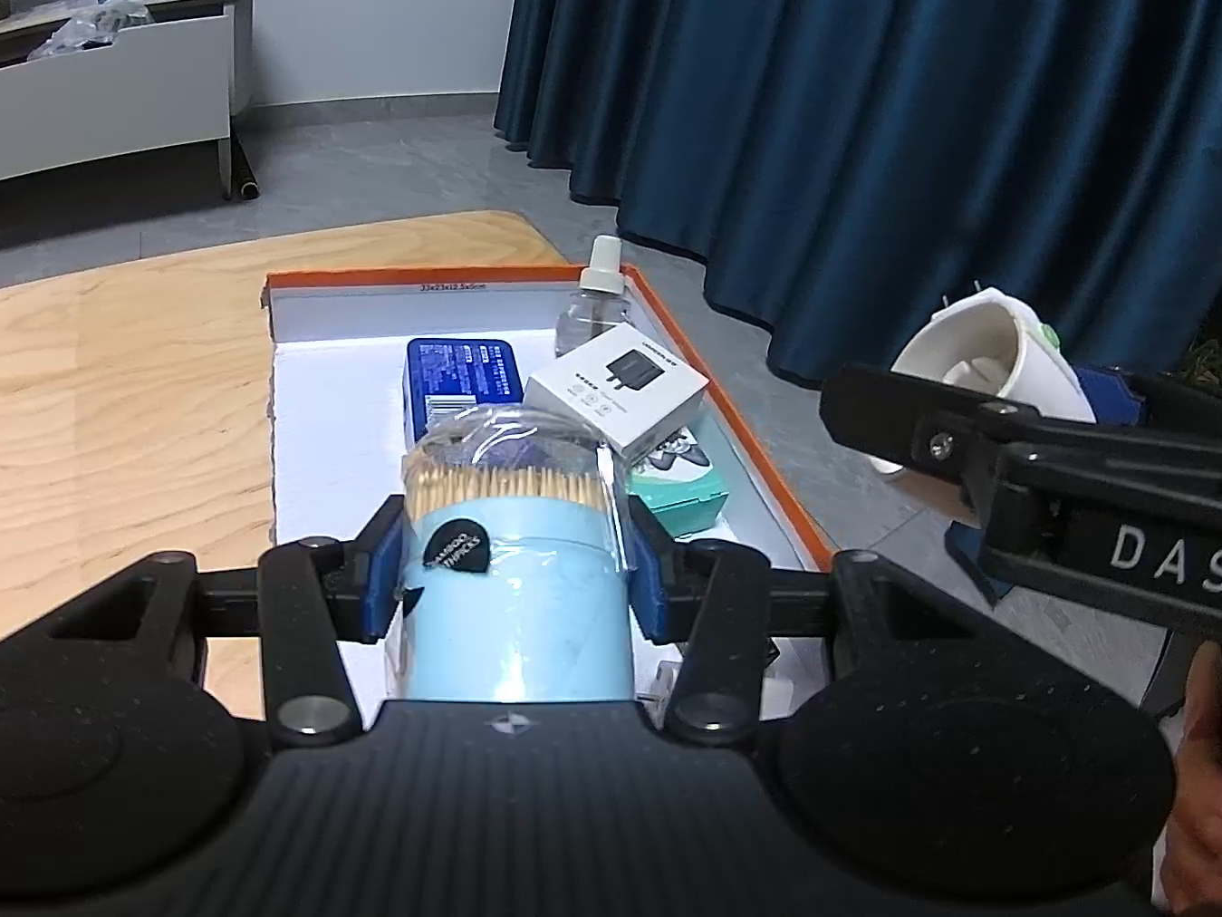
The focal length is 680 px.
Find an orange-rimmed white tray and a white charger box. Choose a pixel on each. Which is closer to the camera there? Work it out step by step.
Orange-rimmed white tray: pixel (345, 330), depth: about 35.0 cm
White charger box: pixel (617, 382), depth: about 28.3 cm
Compare the depths: 28.3 < 35.0
Answer: white charger box
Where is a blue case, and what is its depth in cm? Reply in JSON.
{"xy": [451, 374], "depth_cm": 30.1}
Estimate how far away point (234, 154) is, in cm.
117.7
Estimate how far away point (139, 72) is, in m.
0.809
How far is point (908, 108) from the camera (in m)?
0.691
